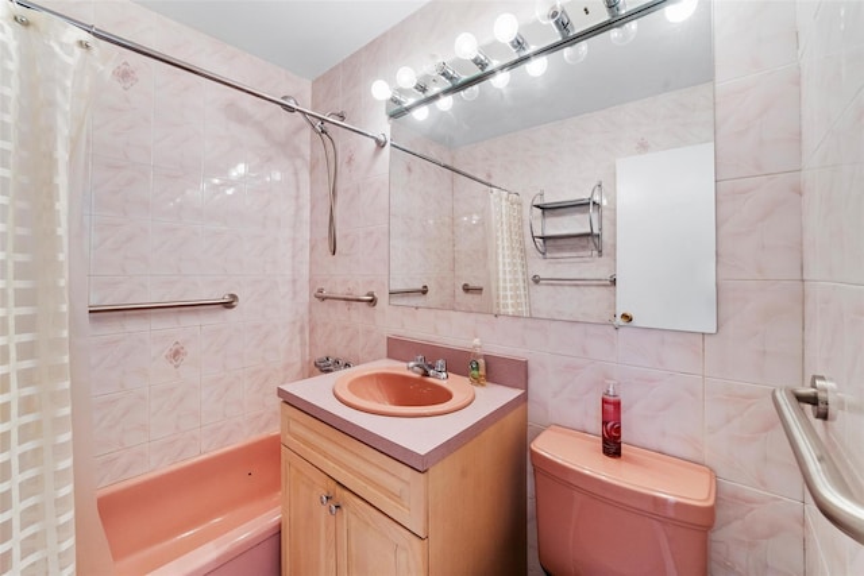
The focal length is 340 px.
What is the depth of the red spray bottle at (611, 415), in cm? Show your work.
Edge pixels: (611, 381), (611, 458)
Physical size ≈ 18.6 cm
Apparent size = 458 - 381 = 77 px
Depth = focal length · physical size / apparent size = 340 · 18.6 / 77 = 82.1 cm
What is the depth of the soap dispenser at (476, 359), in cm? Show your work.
Edge pixels: (476, 338), (478, 386)
Physical size ≈ 15.6 cm
Apparent size = √((478 - 476)² + (386 - 338)²) = 48 px
Depth = focal length · physical size / apparent size = 340 · 15.6 / 48 = 110.5 cm
